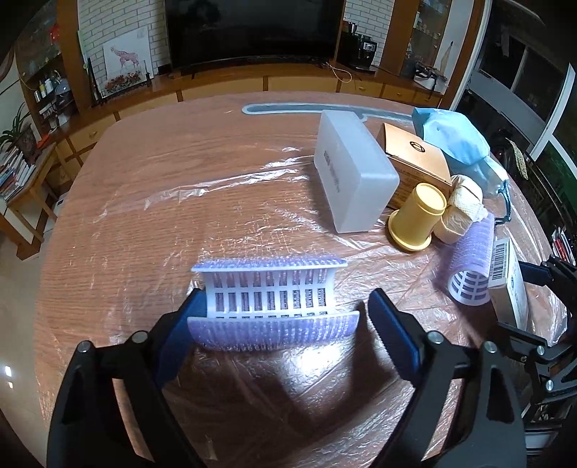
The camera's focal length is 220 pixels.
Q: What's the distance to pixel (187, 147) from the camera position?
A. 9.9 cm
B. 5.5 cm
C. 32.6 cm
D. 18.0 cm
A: D.
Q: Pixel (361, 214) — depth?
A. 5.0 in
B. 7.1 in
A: A.
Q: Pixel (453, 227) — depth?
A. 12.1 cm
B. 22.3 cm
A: A.
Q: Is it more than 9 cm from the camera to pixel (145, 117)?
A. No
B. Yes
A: B.
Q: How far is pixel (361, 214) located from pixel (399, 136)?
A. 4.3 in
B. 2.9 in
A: B.
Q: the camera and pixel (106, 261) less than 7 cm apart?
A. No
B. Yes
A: A.
